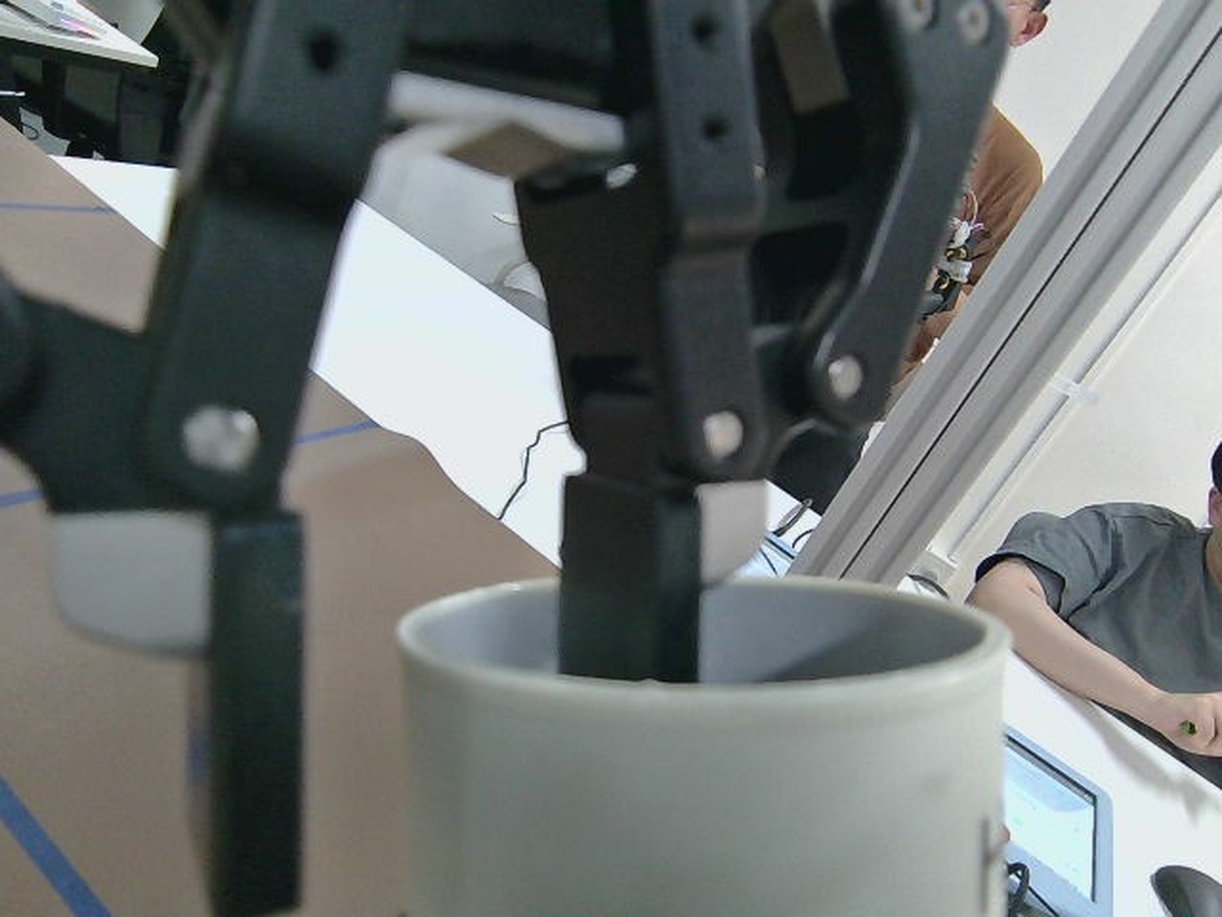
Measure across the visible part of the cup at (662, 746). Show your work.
Real size ≈ 7.4 cm
Opposite edges: (407, 746), (1001, 746)
Size in pixels = 1001 - 407 = 594 px
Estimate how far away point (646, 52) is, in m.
0.100
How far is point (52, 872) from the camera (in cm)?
35.9
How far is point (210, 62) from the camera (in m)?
0.082
